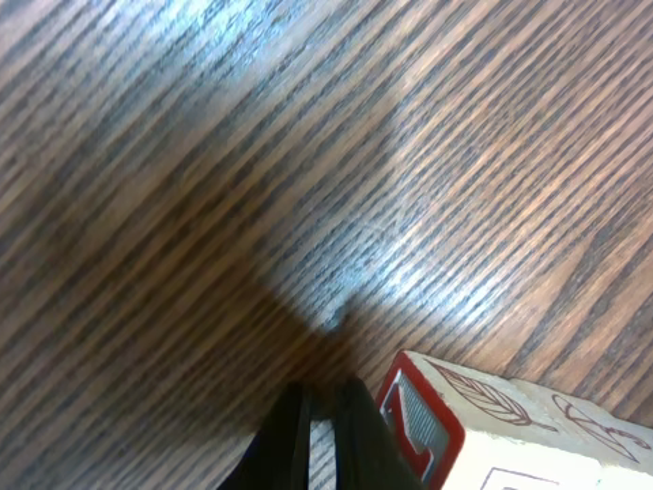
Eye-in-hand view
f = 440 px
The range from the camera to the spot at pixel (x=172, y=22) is 73 millimetres.
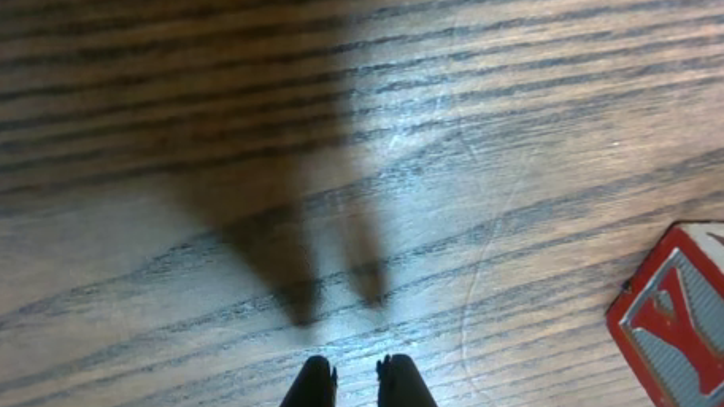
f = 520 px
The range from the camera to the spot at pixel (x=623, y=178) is 85 millimetres.
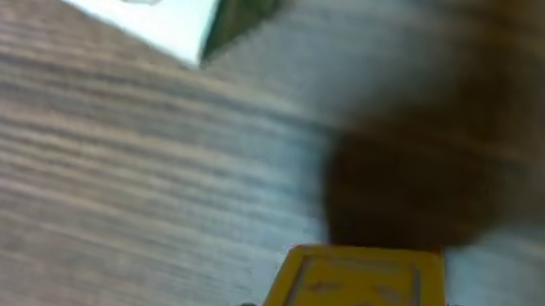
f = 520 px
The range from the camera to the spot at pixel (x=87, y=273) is 143 millimetres.
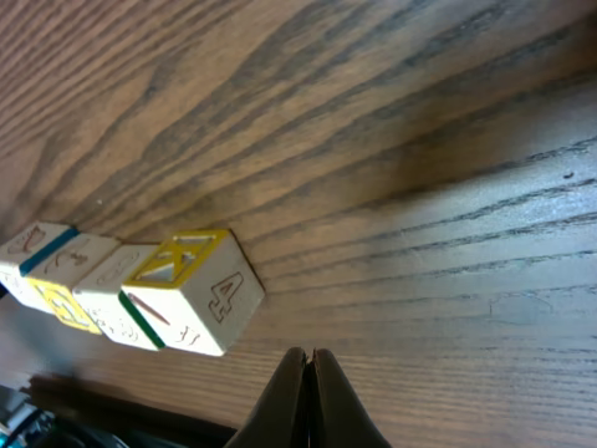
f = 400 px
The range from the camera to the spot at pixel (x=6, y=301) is 326 millimetres.
